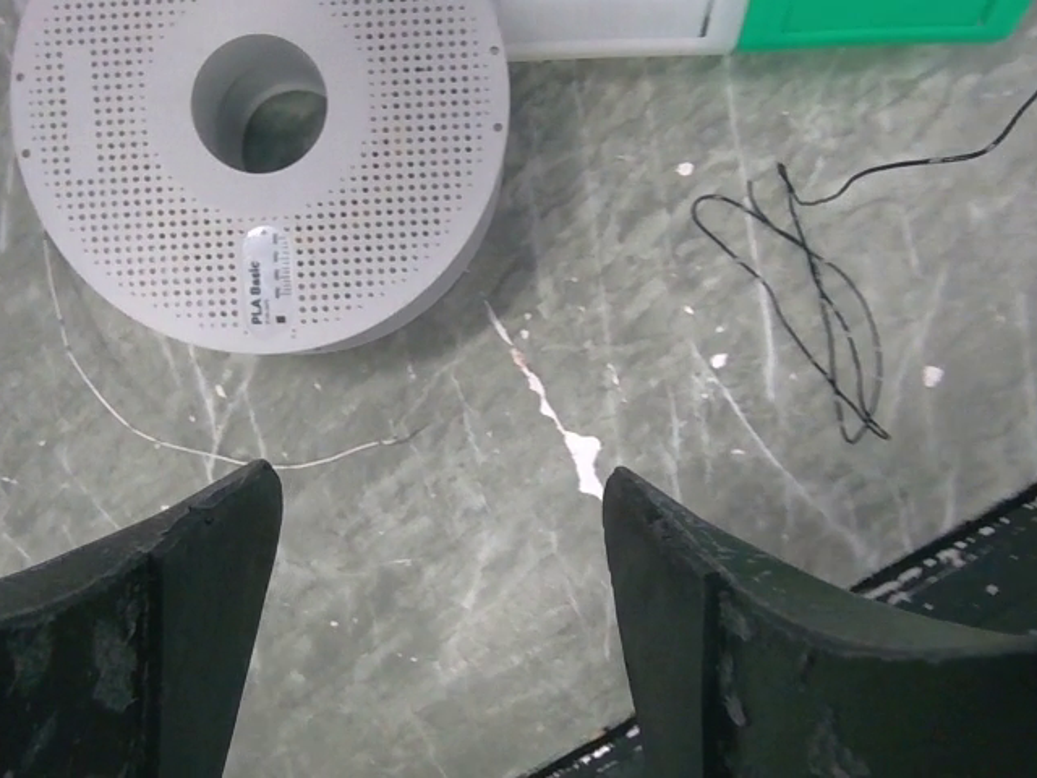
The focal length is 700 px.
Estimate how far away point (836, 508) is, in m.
0.349
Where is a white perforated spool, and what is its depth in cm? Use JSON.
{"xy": [287, 260], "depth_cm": 27.9}
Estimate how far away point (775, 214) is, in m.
0.341
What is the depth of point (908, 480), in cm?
34.8
